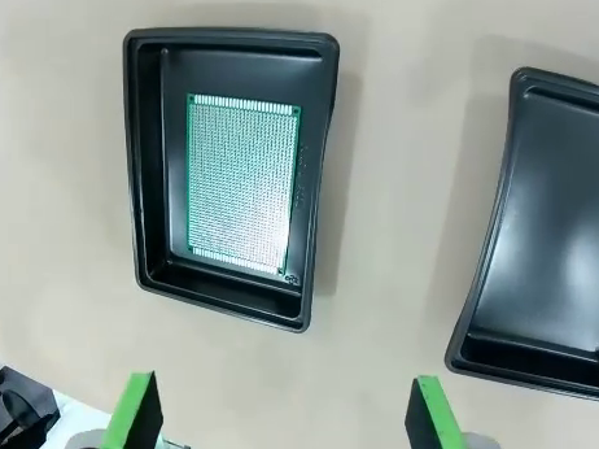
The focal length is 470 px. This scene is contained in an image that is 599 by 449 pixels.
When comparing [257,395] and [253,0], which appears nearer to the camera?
[253,0]

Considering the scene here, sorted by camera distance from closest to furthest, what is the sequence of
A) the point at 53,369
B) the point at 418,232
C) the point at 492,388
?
the point at 418,232 < the point at 492,388 < the point at 53,369

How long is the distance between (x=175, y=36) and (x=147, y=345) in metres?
0.276

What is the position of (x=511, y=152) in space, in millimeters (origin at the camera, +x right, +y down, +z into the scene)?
(111, -39, 224)

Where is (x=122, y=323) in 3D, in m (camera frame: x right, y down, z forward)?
(-0.164, 0.091, 0.402)

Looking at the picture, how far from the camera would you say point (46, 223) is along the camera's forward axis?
1.274 ft

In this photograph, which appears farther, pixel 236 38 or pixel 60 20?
pixel 60 20

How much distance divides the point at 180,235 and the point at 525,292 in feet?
0.821

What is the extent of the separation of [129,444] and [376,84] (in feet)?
0.760

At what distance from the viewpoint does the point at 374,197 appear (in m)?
0.290

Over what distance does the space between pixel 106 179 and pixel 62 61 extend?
0.104 meters

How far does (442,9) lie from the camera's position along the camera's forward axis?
0.237 metres

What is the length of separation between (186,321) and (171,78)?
197 mm

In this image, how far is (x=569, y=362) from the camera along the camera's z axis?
0.899 feet

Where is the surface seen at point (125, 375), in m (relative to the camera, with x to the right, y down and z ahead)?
(-0.176, 0.152, 0.429)

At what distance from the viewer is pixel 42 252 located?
1.326ft

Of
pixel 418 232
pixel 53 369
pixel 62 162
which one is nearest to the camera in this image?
pixel 418 232

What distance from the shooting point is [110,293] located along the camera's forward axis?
1.287 feet

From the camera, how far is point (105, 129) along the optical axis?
1.086 ft

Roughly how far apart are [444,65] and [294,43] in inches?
3.38

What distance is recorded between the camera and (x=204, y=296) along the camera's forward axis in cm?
32.7

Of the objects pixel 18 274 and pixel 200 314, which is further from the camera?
pixel 18 274

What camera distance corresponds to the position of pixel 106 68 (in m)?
0.312
